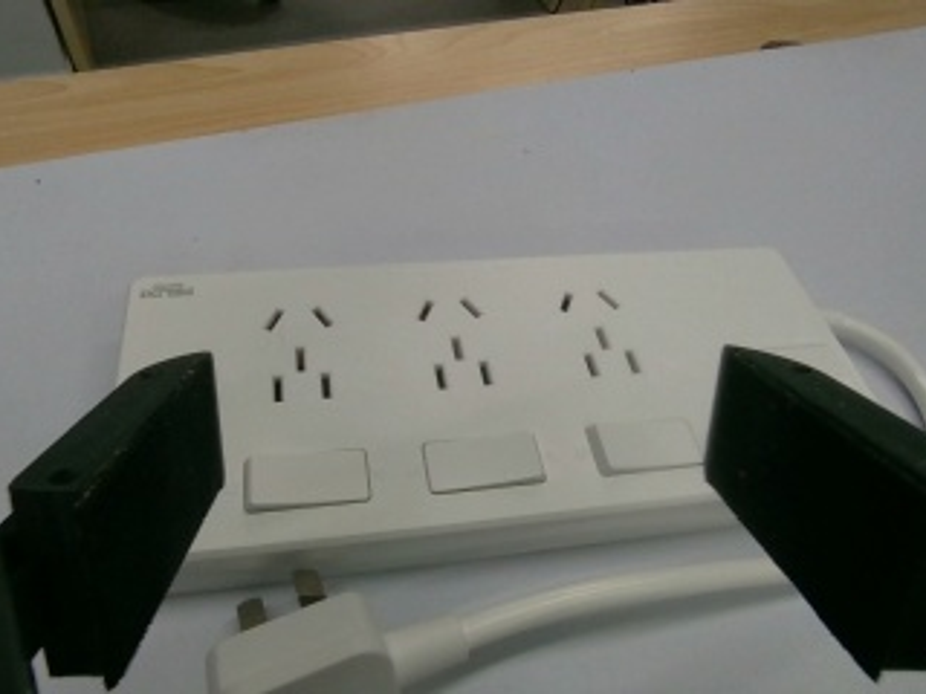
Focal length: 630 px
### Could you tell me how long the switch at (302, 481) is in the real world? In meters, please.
0.03 m.

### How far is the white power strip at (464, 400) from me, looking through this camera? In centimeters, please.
17 cm.

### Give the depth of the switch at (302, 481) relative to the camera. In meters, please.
0.15 m.

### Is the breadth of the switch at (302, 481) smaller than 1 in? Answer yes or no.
Yes.

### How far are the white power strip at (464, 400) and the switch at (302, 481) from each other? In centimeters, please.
5 cm.

